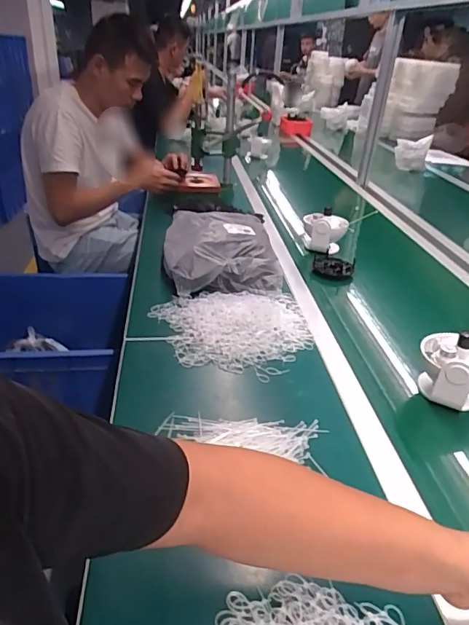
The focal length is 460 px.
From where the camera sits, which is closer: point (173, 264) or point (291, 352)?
point (291, 352)

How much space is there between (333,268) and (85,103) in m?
0.887

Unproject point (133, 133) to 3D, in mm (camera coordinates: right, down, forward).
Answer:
(-365, -647, 1652)

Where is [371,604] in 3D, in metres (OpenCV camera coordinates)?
(0.135, 0.288, 0.450)

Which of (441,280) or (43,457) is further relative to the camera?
(441,280)

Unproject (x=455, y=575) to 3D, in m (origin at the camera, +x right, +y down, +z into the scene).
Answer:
(0.182, 0.216, 0.376)

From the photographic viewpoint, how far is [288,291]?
1.015m

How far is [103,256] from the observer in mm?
1500

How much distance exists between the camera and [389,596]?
0.457 metres

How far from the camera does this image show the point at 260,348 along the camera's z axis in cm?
81.7

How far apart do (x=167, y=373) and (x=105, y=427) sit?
426 mm

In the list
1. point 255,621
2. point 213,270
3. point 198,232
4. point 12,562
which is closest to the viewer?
point 12,562

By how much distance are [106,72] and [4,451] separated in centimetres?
121.9

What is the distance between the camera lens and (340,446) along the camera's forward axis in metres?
0.651

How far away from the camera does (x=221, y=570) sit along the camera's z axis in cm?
47.1

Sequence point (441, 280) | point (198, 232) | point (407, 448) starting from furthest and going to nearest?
point (441, 280) > point (198, 232) > point (407, 448)

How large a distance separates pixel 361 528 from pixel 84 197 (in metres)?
1.236

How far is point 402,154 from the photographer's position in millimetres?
2275

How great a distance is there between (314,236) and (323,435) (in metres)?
0.674

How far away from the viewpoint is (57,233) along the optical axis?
144.5cm

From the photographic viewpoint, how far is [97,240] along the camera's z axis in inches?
59.14

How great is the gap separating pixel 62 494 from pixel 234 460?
169 mm

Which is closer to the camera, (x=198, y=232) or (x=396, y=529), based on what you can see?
(x=396, y=529)
